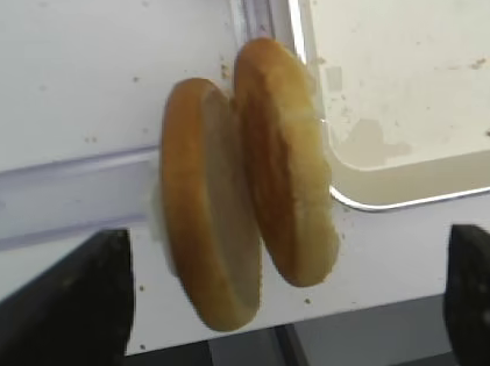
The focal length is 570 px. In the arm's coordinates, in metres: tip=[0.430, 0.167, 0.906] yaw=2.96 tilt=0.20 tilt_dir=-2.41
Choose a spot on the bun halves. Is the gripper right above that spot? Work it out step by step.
Bun halves: pixel (239, 179)
Spot straight below the gripper: (264, 183)
Gap right in the image ≈ -0.007 m
Gap up in the image ≈ -0.004 m
Image right, in the arm's axes = (cos(yaw), sin(yaw)) = (cos(2.96), sin(2.96)) = (-0.984, 0.181)
Image up, in the arm's axes = (-sin(yaw), cos(yaw)) = (-0.181, -0.984)
Move = gap right * image right + gap up * image up = -0.007 * (-0.984, 0.181) + (-0.004) * (-0.181, -0.984) = (0.008, 0.003) m
Goal = tip + move = (0.430, 0.167) + (0.008, 0.003) = (0.438, 0.170) m
Length of the move = sqrt(0.008^2 + 0.003^2) = 0.009 m
Lined up (within 0.02 m)? 0.009 < 0.02, so yes
